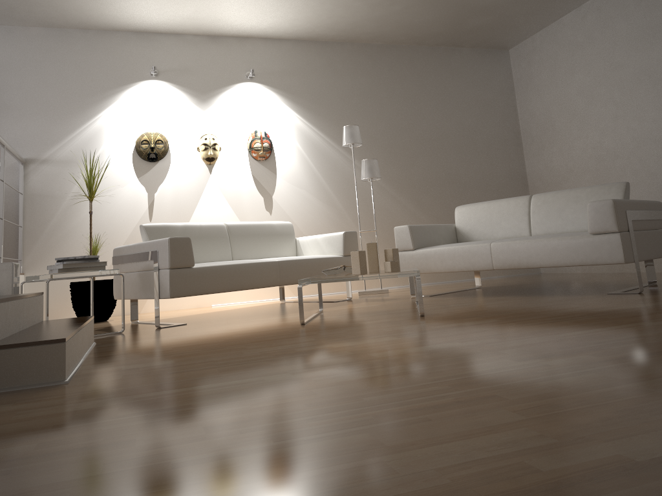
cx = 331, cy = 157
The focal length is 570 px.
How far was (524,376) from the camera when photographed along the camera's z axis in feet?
4.95

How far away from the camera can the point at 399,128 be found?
651cm

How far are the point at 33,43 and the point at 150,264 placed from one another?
2.96m

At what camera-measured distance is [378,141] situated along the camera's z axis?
21.0 ft

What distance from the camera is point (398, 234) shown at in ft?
15.2

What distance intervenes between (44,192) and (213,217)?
1.56m

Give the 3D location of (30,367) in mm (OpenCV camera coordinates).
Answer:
(-1026, 717, 1935)

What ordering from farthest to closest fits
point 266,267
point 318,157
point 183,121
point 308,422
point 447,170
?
point 447,170
point 318,157
point 183,121
point 266,267
point 308,422

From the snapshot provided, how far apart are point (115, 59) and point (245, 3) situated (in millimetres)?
1464

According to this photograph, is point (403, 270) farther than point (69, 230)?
No

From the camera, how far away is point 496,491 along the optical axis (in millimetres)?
811

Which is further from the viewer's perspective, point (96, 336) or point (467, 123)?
point (467, 123)

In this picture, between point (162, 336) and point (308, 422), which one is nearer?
point (308, 422)

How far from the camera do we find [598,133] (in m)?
5.83

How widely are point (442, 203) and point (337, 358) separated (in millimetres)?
4664

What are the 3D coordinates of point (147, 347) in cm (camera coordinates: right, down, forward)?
(-89, 92, 274)

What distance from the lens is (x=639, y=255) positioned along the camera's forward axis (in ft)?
11.5

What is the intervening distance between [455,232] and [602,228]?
1615mm

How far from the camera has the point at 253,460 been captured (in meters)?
1.02

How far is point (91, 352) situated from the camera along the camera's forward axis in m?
2.74

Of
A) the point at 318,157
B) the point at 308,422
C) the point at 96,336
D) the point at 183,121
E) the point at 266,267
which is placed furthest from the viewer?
the point at 318,157

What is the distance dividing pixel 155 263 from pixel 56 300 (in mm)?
1946

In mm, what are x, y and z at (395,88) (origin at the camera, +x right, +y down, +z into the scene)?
(758, -810, 6603)
